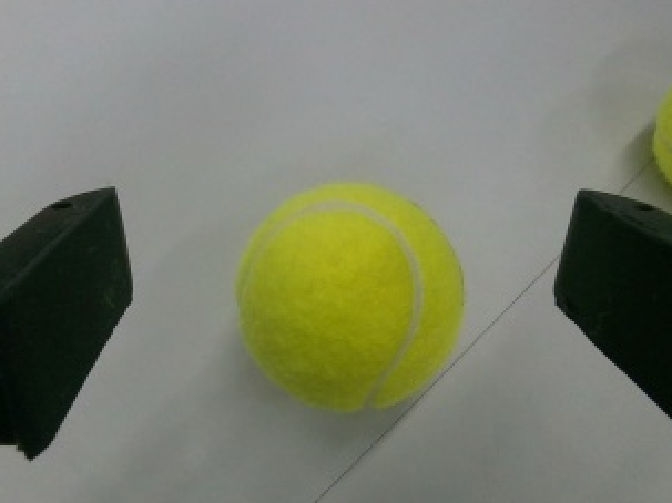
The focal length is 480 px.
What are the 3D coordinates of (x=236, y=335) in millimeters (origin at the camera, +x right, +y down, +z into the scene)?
(-36, 30, 169)

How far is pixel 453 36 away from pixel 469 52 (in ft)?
0.034

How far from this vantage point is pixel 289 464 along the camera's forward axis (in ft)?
0.517

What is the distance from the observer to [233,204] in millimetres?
183

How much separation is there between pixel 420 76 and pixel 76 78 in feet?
0.479

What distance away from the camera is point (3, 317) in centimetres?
5.9

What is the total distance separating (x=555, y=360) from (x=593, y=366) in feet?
0.046

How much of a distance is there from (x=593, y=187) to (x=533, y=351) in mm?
75

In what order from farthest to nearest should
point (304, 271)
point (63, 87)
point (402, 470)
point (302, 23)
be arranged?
point (302, 23), point (63, 87), point (402, 470), point (304, 271)

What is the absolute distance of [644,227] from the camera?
7.7 centimetres

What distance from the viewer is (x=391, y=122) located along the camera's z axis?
0.201m

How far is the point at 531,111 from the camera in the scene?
210mm

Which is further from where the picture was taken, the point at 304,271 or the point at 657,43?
the point at 657,43

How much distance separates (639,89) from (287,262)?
0.636ft

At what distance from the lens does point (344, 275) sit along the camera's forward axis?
0.114m

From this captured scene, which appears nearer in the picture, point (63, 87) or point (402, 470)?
point (402, 470)

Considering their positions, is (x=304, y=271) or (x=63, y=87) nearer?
(x=304, y=271)

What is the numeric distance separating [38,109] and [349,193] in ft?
0.475

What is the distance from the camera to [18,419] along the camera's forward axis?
0.063m

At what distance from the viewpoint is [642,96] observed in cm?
21.9

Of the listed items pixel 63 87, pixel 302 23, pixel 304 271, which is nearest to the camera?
pixel 304 271

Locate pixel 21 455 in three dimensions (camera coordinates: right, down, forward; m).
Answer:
(-0.102, 0.066, 0.148)

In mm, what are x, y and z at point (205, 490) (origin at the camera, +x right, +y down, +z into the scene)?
(-42, 77, 152)
